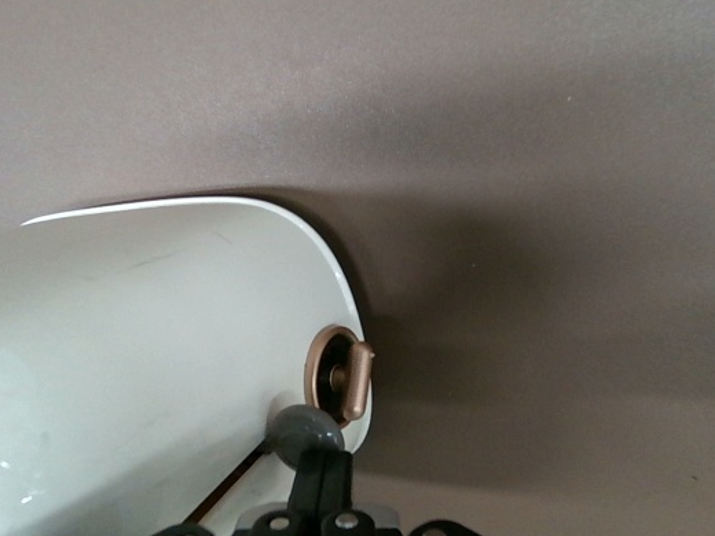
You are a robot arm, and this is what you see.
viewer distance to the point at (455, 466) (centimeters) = 24.5
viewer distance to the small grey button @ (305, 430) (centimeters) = 15.3
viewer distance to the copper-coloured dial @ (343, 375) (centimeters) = 19.2
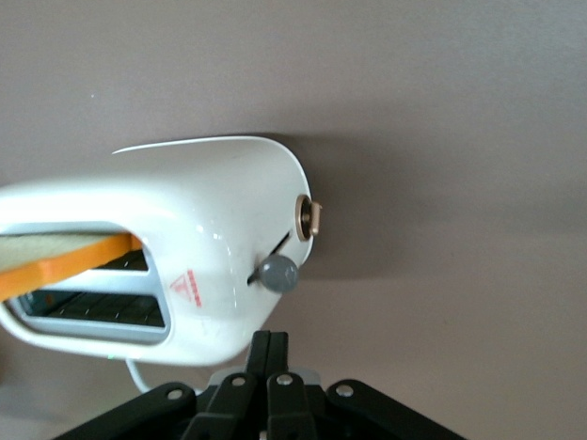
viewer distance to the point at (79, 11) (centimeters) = 34.4
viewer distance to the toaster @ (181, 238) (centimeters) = 20.0
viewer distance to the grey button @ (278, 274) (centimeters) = 20.6
